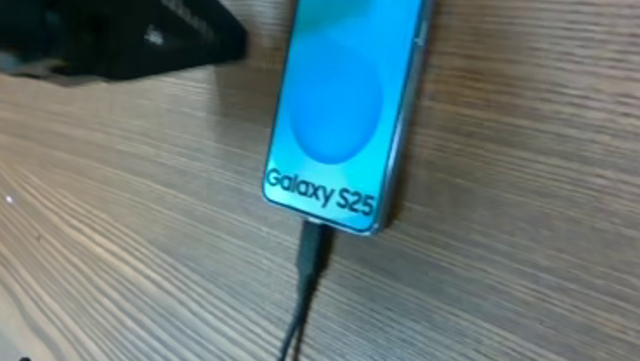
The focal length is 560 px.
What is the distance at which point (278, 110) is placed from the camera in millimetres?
272

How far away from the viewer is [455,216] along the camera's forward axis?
0.225 metres

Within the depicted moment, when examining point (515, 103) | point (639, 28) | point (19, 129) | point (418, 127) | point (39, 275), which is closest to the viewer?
point (639, 28)

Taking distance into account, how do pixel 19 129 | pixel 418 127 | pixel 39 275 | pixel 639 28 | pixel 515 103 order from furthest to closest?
pixel 19 129, pixel 39 275, pixel 418 127, pixel 515 103, pixel 639 28

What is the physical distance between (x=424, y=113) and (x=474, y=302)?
0.251 feet

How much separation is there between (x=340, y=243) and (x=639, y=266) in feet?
0.373

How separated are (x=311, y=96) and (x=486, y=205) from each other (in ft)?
0.298

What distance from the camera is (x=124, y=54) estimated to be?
0.711 feet

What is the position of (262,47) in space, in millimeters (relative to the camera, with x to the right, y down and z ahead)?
(-30, -68, 289)

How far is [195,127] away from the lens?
0.320m

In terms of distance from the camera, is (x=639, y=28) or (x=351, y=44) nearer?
(x=639, y=28)

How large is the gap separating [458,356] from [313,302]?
0.234ft

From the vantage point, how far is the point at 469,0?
22.5 cm

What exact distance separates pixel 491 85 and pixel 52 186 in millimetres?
342

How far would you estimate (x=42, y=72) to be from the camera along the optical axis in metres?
0.221

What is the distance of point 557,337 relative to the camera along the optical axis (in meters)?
0.201

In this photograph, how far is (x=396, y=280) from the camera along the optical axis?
23.9 centimetres

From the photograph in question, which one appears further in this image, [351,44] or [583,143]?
[351,44]

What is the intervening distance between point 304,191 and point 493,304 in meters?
0.093

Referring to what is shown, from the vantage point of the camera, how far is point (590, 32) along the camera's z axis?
0.199 m

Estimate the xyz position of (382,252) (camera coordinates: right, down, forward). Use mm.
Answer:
(26, 31, 243)

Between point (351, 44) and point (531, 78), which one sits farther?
point (351, 44)

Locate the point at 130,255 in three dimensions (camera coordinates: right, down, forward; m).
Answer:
(-0.123, 0.049, 0.354)
